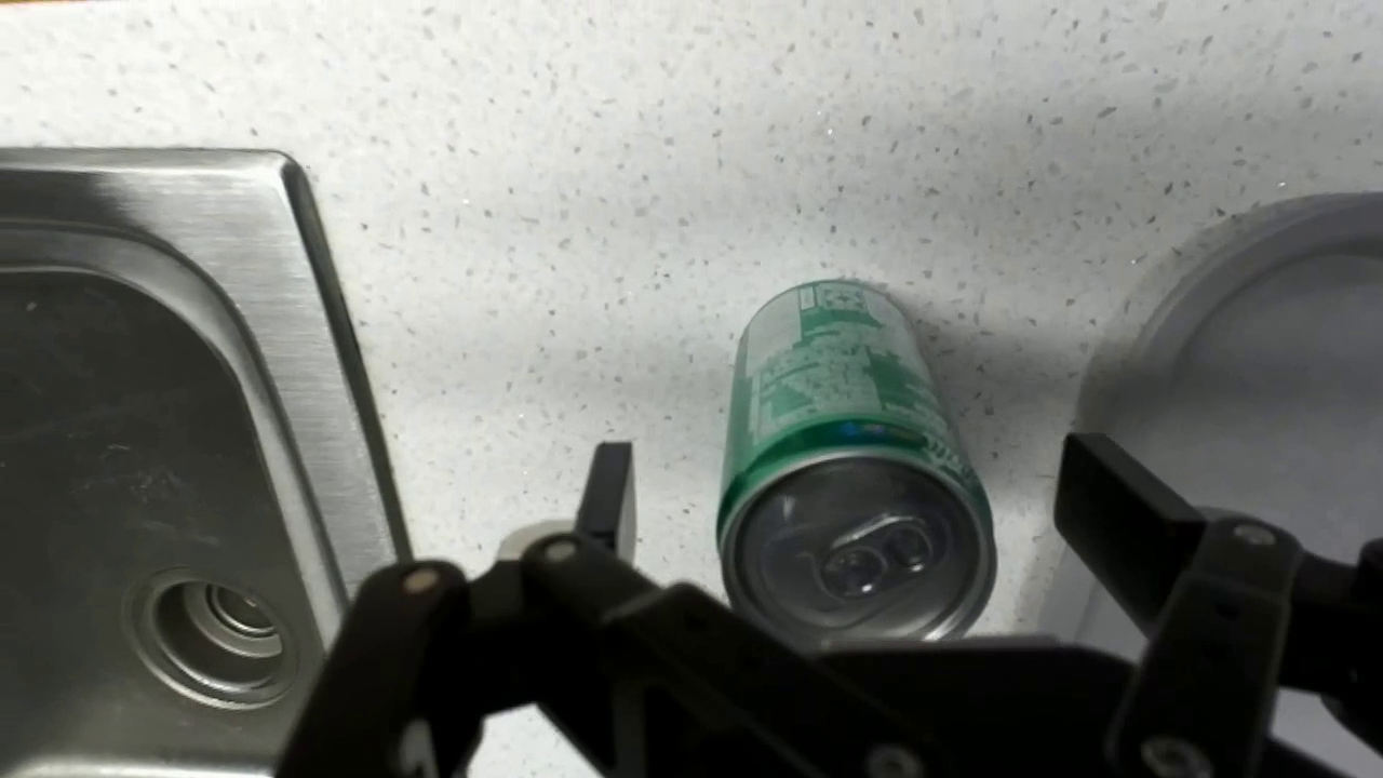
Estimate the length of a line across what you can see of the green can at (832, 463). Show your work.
True size: about 4.8 cm
Edges: (723, 472), (962, 453)
Size in pixels = sqrt((962 - 723)^2 + (472 - 453)^2) = 240 px
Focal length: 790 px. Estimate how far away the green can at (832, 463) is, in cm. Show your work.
Distance from the camera = focal length * true size / size in pixels = 790 * 4.8 / 240 = 15.8 cm
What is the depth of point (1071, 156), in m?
0.218
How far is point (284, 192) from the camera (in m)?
0.238
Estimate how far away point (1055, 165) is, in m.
0.219
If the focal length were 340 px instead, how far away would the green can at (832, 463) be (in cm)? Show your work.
Distance from the camera = focal length * true size / size in pixels = 340 * 4.8 / 240 = 6.8 cm
